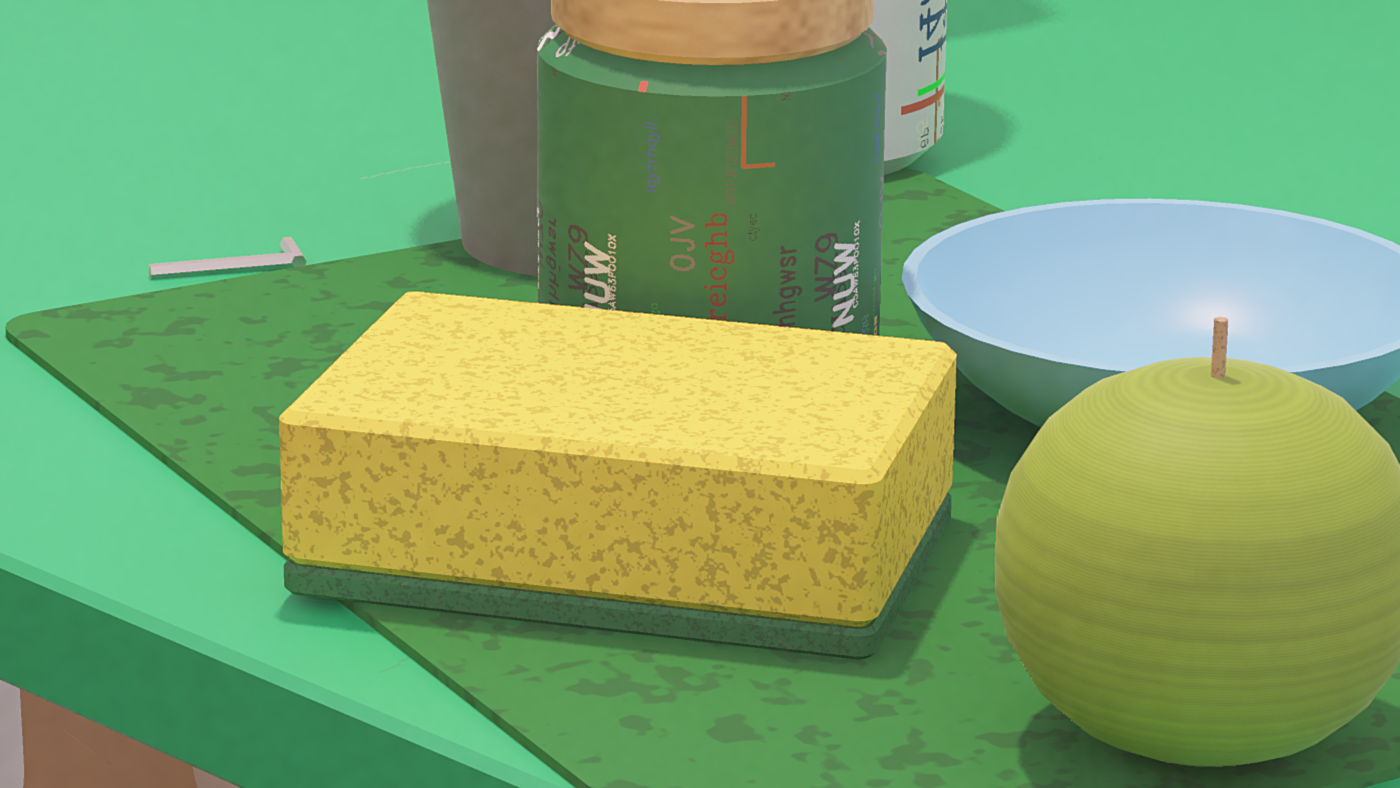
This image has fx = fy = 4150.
[request] how far apart the sponge at pixel (622, 473) and the hex key at pixel (231, 264)
1. 46.7 centimetres
2. 93.9 centimetres
3. 188.9 centimetres
4. 23.2 centimetres
[reply] 4. 23.2 centimetres
[request] does the camera sit more than 30 centimetres from the sponge at pixel (622, 473)
1. Yes
2. No
[reply] 1. Yes
[request] Give me the direct distance from pixel (797, 4) to the bowl at pixel (1156, 296).
1. 26.9 centimetres
2. 7.0 centimetres
3. 52.9 centimetres
4. 13.7 centimetres
[reply] 4. 13.7 centimetres
[request] What depth does the camera see the hex key at pixel (231, 264) at?
1. 199.2 centimetres
2. 95.8 centimetres
[reply] 2. 95.8 centimetres
[request] Say the depth of the bowl at pixel (1156, 296).
1. 160.5 centimetres
2. 90.6 centimetres
[reply] 2. 90.6 centimetres
[request] Is pixel (637, 388) more distant from the camera than 100 centimetres?
1. No
2. Yes
[reply] 1. No
[request] Along the viewing direction, how far away is pixel (797, 4)?
1. 81.0 centimetres
2. 46.8 centimetres
[reply] 1. 81.0 centimetres
[request] what is distance of pixel (553, 703) to the camera
1. 174.9 centimetres
2. 113.2 centimetres
3. 47.4 centimetres
4. 73.3 centimetres
[reply] 4. 73.3 centimetres
